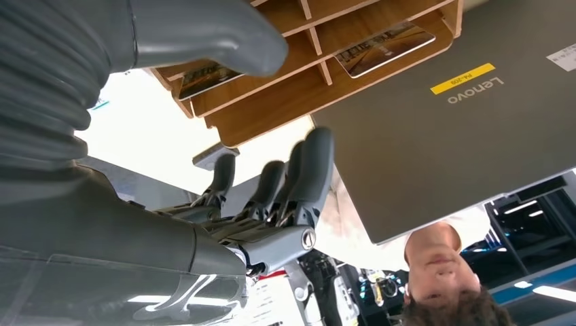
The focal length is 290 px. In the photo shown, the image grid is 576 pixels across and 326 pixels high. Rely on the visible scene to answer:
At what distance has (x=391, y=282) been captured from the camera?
4.428m

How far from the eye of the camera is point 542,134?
28.8cm

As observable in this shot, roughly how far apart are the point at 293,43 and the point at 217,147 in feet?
1.049

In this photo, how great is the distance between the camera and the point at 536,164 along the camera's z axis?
276 millimetres

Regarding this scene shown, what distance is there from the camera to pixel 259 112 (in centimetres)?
24.0

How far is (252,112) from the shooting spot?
0.242 meters

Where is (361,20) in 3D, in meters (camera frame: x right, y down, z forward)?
(0.053, -0.105, 0.208)

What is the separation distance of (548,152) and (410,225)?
0.148 metres

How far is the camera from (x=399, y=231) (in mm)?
287

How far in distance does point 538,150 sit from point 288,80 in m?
0.253

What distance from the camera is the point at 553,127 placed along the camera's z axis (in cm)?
28.8

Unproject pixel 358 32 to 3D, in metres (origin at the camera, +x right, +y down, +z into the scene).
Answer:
(0.050, -0.094, 0.205)

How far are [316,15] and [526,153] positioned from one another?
0.251 metres

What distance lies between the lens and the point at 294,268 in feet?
6.475

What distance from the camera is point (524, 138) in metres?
0.292

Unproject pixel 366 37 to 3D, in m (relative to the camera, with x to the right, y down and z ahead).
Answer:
(0.055, -0.090, 0.203)
